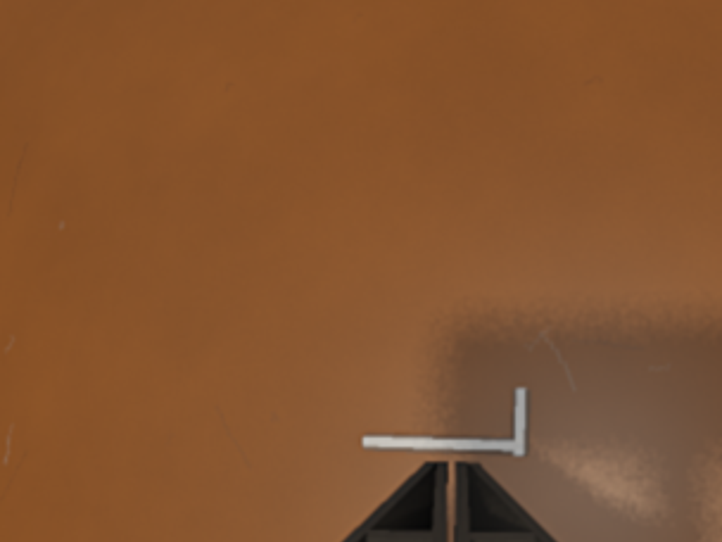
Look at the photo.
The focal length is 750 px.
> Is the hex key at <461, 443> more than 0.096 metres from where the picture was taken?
Yes
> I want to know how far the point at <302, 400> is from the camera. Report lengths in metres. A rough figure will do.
0.16
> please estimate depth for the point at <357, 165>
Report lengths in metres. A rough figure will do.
0.18
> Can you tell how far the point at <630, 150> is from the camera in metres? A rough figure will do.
0.15
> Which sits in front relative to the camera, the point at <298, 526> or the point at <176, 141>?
point at <298, 526>
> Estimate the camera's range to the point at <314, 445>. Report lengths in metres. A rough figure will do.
0.16
